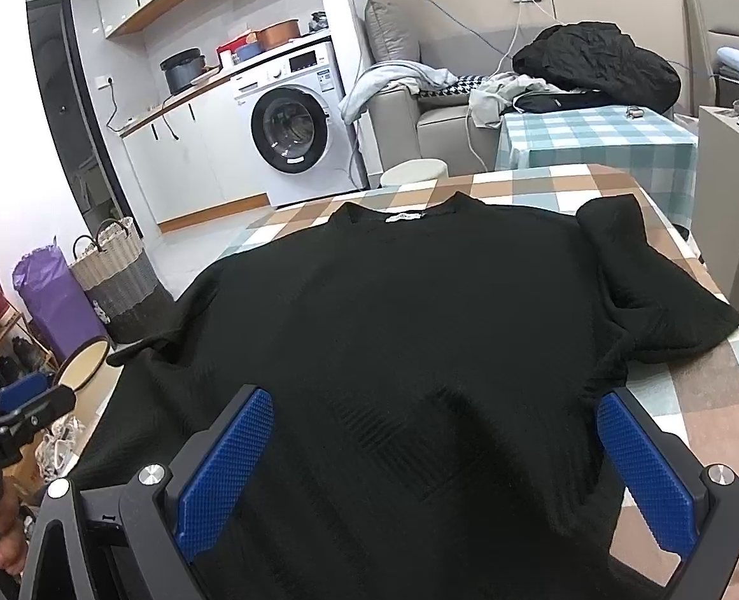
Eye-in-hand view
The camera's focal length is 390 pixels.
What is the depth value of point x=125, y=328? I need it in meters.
1.508 m.
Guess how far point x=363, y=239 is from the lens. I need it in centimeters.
50.3 cm.
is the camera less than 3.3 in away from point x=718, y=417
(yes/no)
No.
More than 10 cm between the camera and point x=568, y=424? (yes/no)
Yes.
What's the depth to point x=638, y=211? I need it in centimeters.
33.2 cm.
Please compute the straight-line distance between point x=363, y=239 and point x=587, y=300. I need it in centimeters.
29.7 cm.
